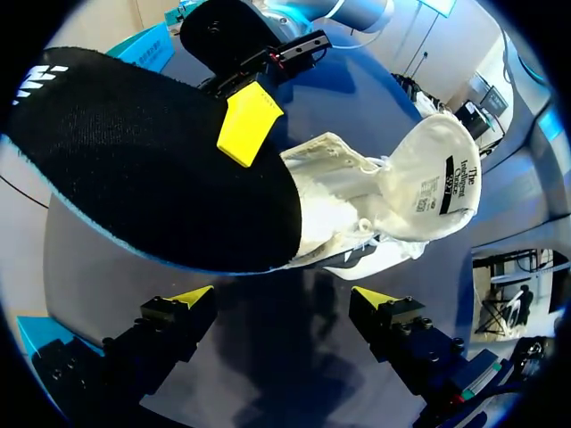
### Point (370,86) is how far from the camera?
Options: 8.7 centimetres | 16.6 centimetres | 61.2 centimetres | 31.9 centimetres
31.9 centimetres

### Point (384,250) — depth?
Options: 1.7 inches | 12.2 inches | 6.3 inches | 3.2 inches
6.3 inches

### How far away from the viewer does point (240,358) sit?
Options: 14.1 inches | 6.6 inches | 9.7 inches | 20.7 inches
6.6 inches

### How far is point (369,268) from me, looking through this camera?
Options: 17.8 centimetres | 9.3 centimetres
17.8 centimetres

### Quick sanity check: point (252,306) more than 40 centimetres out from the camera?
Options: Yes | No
No

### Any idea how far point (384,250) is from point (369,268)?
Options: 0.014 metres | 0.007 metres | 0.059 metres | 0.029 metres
0.029 metres

